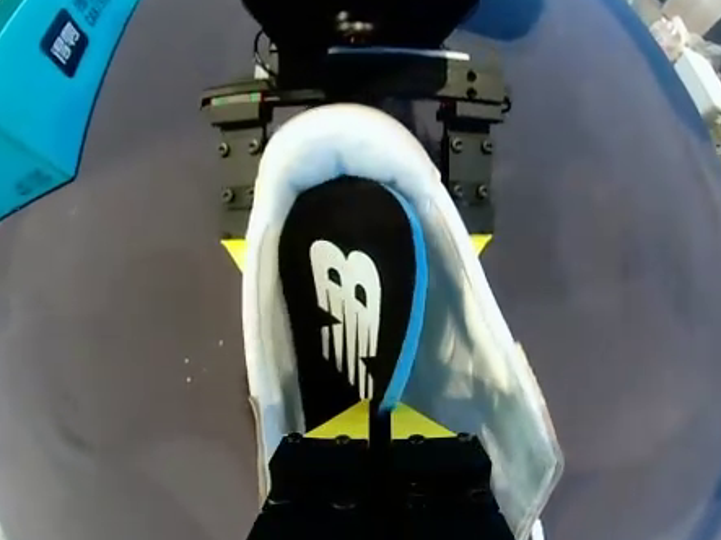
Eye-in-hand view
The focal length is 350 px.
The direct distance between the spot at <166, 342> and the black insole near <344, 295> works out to 144 millimetres.
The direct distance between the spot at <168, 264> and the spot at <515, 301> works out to 215 millimetres.
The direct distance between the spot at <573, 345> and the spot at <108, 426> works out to 320 millimetres.
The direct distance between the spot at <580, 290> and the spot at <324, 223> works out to 173 millimetres.
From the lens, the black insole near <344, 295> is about 110 millimetres away.
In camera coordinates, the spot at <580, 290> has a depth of 188 millimetres.
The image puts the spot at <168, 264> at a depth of 196 millimetres.
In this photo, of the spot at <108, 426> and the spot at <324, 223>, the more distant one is the spot at <108, 426>.
